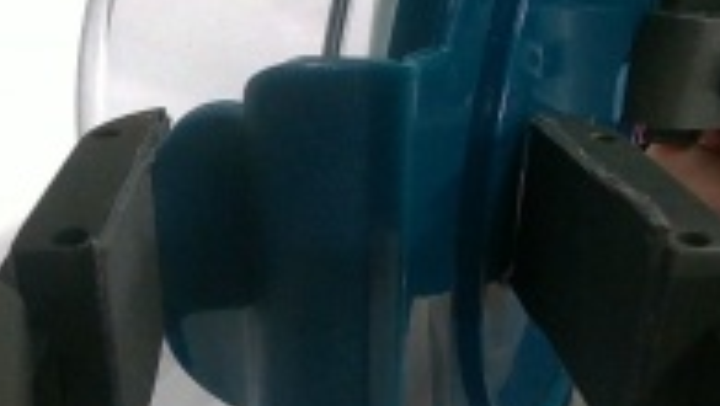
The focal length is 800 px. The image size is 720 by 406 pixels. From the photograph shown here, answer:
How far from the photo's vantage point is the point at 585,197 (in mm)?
98

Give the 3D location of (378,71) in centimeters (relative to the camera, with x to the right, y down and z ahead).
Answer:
(0.2, -1.4, 8.7)

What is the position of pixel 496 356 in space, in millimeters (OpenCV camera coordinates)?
(21, 24, 129)

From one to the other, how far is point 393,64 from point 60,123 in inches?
6.29

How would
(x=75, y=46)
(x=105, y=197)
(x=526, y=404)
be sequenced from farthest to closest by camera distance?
(x=75, y=46) → (x=526, y=404) → (x=105, y=197)

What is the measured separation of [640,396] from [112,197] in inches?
2.36

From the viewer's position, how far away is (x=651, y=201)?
0.089 metres

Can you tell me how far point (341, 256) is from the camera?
0.094m

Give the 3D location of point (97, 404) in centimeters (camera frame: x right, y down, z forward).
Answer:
(-2.7, 2.0, 8.0)

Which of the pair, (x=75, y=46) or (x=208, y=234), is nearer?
(x=208, y=234)

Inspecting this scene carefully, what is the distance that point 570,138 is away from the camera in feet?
0.348

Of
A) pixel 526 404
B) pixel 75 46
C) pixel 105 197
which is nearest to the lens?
pixel 105 197

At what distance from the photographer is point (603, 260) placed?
94 millimetres

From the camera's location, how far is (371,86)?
0.088 m

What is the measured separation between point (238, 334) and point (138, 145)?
3.0cm

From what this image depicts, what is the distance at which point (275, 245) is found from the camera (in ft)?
0.315

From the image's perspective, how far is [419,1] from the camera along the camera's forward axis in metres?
0.094

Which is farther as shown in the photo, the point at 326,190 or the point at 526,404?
the point at 526,404

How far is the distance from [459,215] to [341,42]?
1.07 inches

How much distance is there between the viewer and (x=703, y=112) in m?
0.172

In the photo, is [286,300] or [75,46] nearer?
[286,300]
